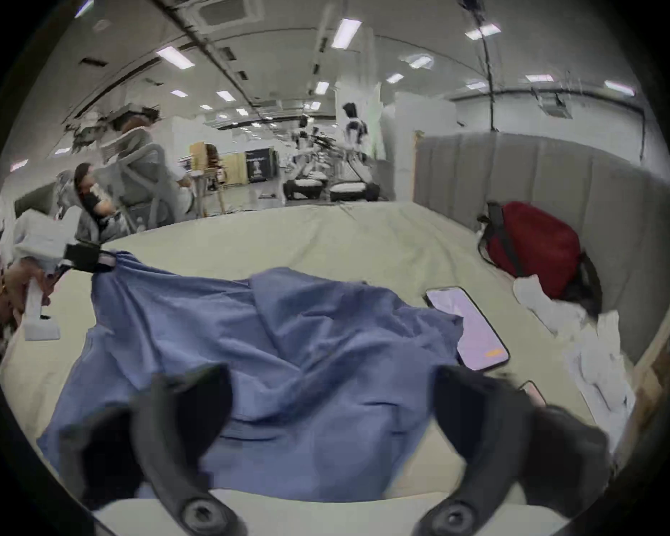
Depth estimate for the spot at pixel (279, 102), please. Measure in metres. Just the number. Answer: 5.28
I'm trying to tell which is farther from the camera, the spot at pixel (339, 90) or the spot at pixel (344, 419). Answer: spot at pixel (339, 90)
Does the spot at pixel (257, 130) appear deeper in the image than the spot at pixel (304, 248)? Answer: Yes
